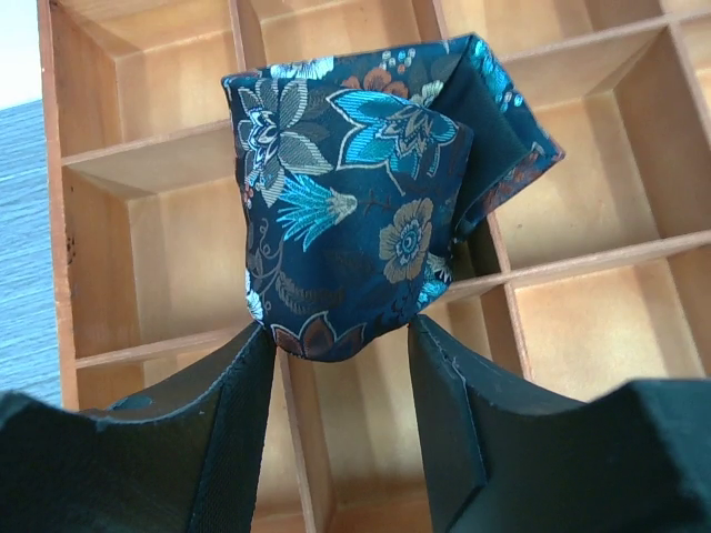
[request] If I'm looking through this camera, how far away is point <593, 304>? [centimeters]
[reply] 19.2 cm
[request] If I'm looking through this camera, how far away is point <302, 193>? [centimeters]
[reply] 10.3 cm
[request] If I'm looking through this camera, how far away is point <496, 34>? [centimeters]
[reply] 21.8 cm
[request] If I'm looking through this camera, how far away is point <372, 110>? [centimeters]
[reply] 9.9 cm
